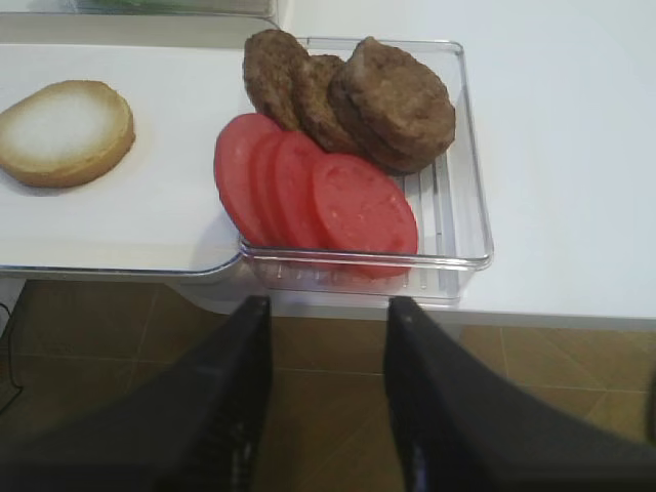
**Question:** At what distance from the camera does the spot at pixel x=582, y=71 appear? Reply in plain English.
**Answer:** The spot at pixel x=582, y=71 sits 427mm from the camera.

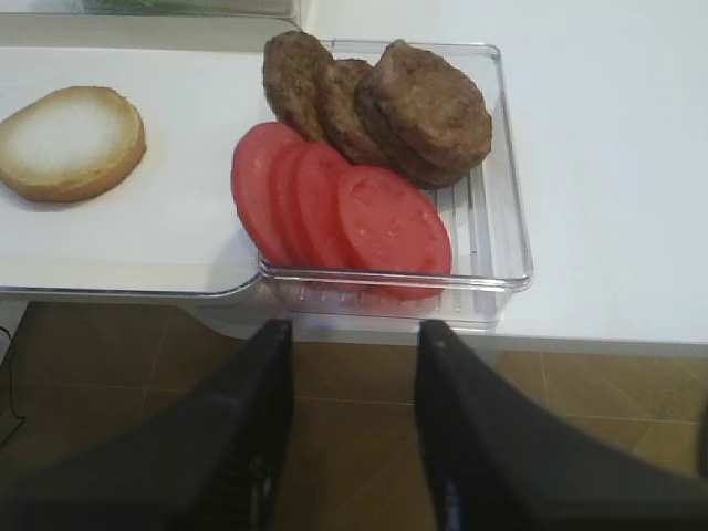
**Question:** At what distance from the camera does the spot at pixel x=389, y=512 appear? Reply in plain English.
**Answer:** The spot at pixel x=389, y=512 sits 995mm from the camera.

